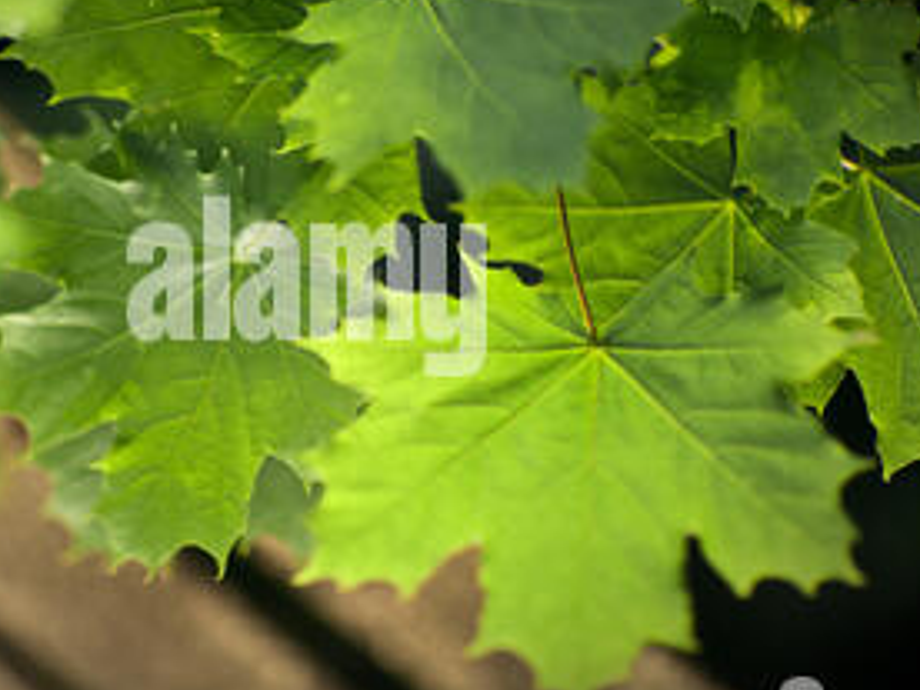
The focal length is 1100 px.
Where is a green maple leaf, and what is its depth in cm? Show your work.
Position in the image: (591, 465)
Endpoints: (325, 498), (825, 438)
Apparent size = √((825 - 325)² + (498 - 438)²) = 504 px
Physical size ≈ 12.5 cm
Distance from the camera = focal length × physical size / apparent size = 1100 × 12.5 / 504 = 27.3 cm
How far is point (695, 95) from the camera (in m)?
0.289
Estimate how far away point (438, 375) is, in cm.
27.7
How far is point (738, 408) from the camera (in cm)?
26.9
